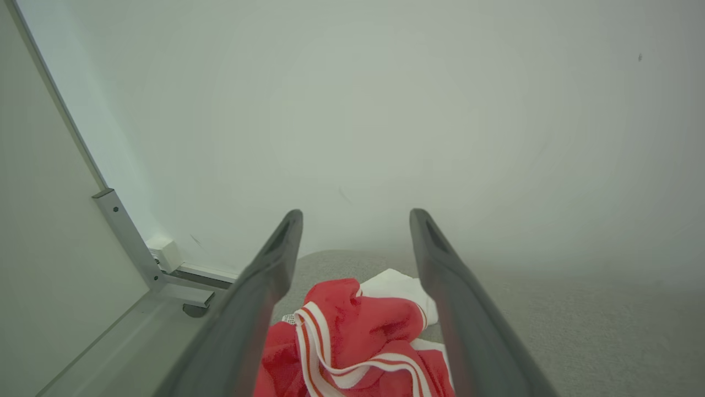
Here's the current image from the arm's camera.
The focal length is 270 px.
the spot at pixel (371, 79) distance from lens (mm): 418
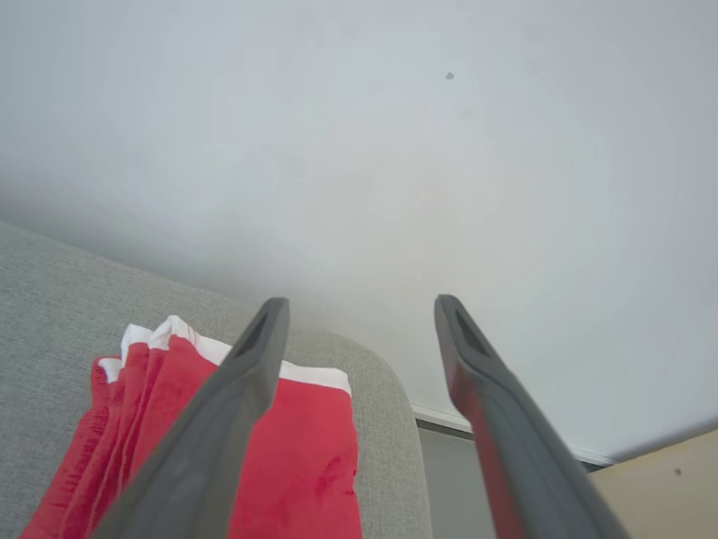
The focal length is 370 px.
the spot at pixel (459, 363) distance from lens (mm): 84
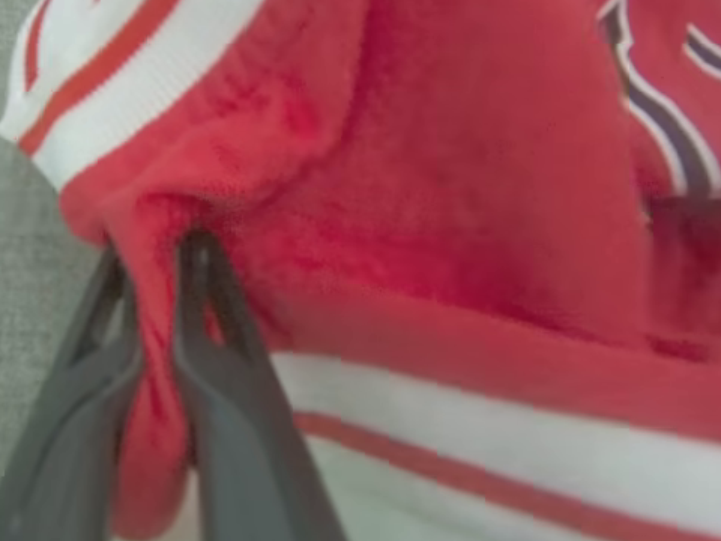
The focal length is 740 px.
the spot at pixel (29, 251) distance from lens (mm): 133
